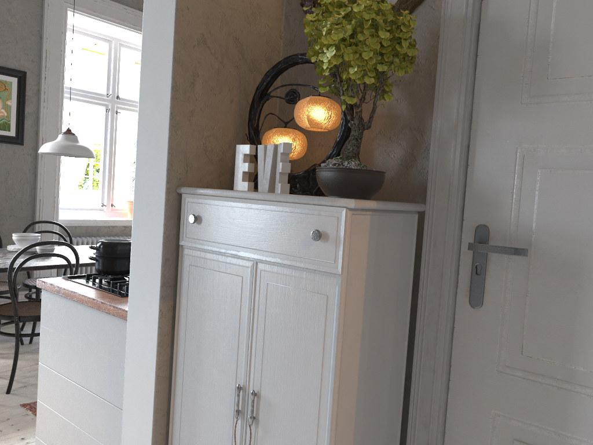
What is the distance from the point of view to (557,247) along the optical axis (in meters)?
1.27

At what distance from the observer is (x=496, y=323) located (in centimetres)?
137

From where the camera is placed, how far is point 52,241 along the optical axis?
3.04 metres

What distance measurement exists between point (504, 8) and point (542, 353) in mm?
903

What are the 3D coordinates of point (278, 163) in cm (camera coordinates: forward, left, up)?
(142, 11, 16)

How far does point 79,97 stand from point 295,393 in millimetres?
4718

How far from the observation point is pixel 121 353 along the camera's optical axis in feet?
5.91

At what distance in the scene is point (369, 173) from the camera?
1328mm

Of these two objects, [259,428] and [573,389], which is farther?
[259,428]

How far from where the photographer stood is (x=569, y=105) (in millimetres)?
1259

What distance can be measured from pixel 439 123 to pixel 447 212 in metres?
0.25

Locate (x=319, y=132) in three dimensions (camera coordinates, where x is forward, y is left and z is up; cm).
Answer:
(177, 0, 31)

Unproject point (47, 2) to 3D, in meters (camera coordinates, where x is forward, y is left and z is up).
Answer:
(4.37, 2.31, 1.87)

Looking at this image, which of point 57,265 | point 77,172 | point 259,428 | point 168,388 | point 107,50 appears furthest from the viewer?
point 77,172

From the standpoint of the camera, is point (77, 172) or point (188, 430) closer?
point (188, 430)

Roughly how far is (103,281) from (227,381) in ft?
3.48

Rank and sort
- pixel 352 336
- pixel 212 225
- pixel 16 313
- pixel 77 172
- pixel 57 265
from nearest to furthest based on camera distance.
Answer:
pixel 352 336 → pixel 212 225 → pixel 16 313 → pixel 57 265 → pixel 77 172

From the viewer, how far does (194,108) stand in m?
1.60

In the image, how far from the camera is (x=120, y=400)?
180cm

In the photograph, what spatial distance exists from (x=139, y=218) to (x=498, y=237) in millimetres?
1089

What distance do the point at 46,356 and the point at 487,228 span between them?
1867mm

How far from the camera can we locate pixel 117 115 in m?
5.40

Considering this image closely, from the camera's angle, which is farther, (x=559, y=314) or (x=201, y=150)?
(x=201, y=150)
